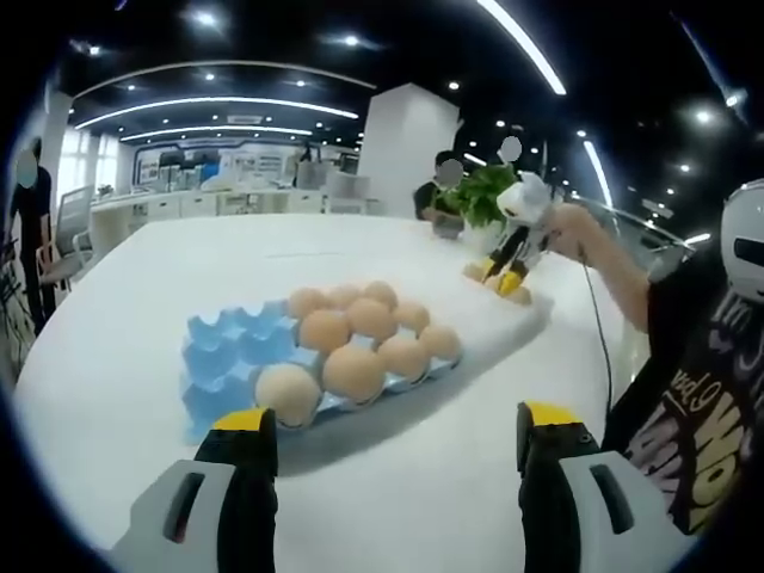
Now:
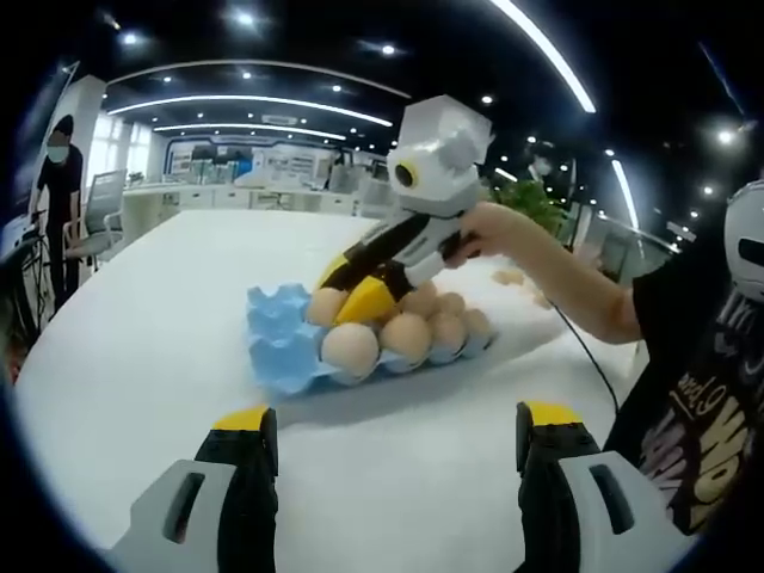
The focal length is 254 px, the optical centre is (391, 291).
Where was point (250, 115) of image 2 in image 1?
[215, 117]
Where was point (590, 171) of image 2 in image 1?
[561, 152]
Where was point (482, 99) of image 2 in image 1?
[449, 86]
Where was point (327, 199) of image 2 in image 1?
[295, 197]
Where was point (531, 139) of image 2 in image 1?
[500, 123]
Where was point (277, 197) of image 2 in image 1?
[246, 198]
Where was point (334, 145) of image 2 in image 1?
[301, 140]
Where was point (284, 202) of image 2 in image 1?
[253, 202]
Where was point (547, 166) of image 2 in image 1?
[517, 150]
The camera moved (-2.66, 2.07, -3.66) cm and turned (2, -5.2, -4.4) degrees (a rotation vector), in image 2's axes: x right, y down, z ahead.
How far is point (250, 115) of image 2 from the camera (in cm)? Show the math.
Match in image 1: (215, 117)
Lens distortion: too large to triangulate
Depth by eye ≈ 346.2 cm
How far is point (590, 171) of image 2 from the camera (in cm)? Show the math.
Match in image 1: (561, 152)
Lens distortion: too large to triangulate
Depth by eye ≈ 293.2 cm
